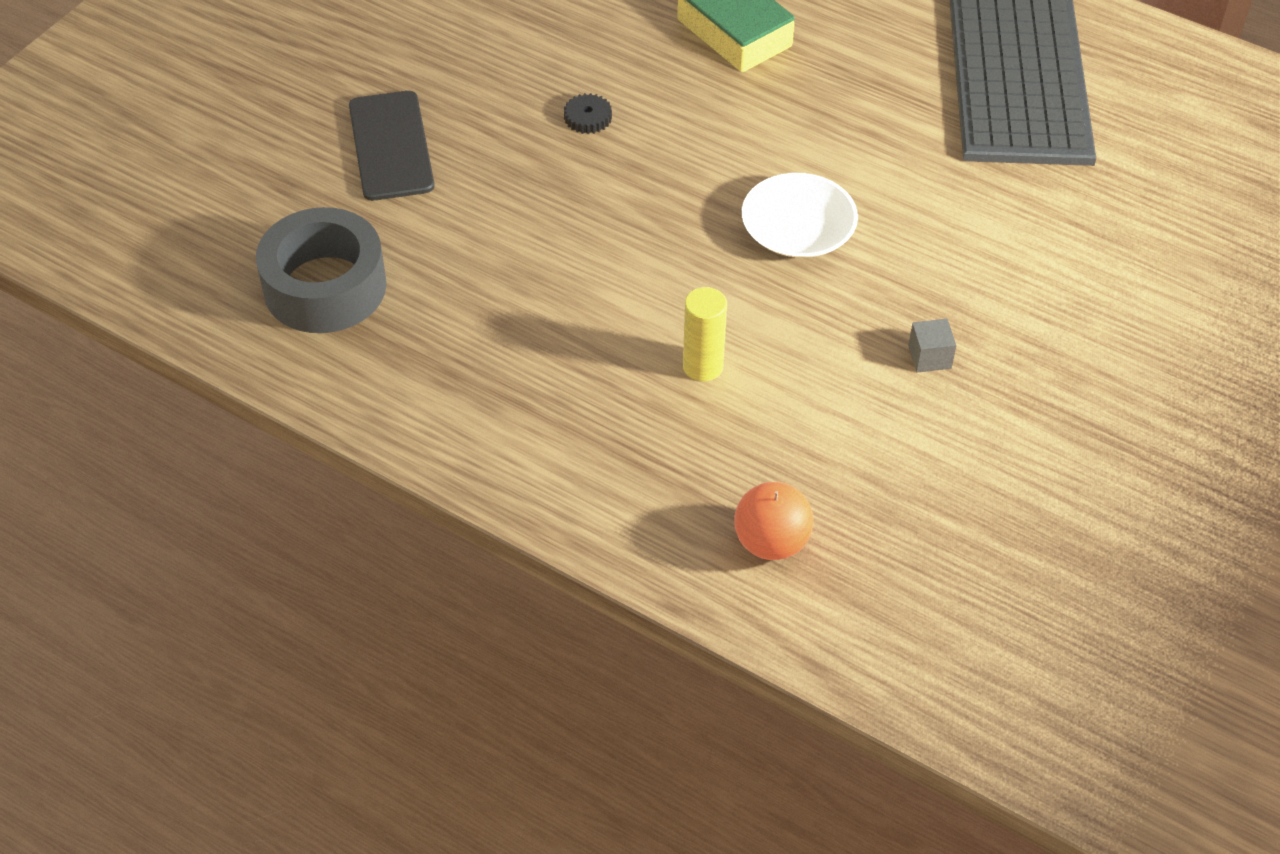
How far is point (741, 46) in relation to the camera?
6.303 ft

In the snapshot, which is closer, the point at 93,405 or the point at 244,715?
the point at 244,715

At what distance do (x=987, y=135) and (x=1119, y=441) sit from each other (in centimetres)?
37.8

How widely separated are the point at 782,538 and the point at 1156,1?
1.593m

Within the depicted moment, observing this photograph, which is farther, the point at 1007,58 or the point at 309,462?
the point at 309,462

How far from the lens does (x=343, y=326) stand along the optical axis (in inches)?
67.90

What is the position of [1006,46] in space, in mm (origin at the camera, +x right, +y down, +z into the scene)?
(381, -395, 1948)

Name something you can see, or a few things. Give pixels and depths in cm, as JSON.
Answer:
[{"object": "bowl", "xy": [799, 215], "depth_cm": 181.5}, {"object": "gear", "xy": [587, 113], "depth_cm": 189.1}]

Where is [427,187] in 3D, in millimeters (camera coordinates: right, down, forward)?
(-207, -234, 1831)

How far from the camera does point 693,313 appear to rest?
1625mm

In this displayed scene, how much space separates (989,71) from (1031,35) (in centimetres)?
7.5

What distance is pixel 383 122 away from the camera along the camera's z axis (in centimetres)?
188.6

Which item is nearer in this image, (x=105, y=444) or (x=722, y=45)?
(x=722, y=45)

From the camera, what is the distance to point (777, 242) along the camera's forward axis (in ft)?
5.881

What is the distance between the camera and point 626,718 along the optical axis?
2253 mm

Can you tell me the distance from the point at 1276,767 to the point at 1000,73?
0.791m

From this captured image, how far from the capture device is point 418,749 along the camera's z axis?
7.302ft

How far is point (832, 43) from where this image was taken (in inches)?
77.77
